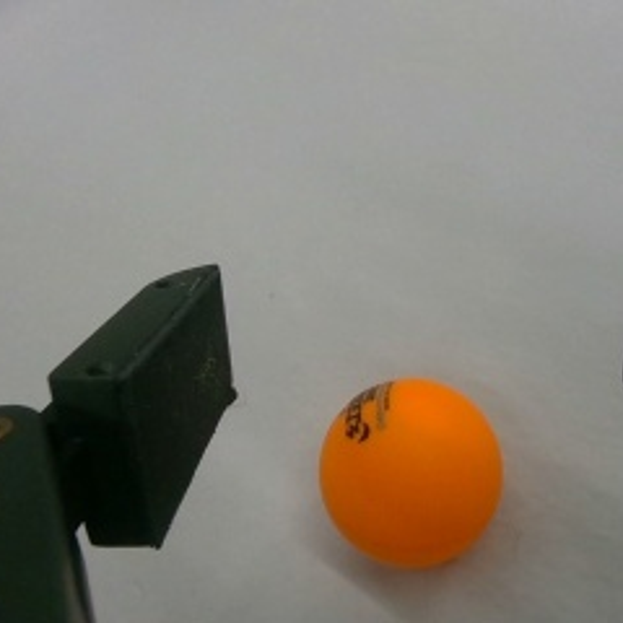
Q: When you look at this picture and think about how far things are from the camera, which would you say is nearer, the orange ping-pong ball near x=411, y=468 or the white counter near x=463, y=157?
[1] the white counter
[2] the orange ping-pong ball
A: 2
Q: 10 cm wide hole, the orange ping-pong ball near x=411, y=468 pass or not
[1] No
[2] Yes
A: 2
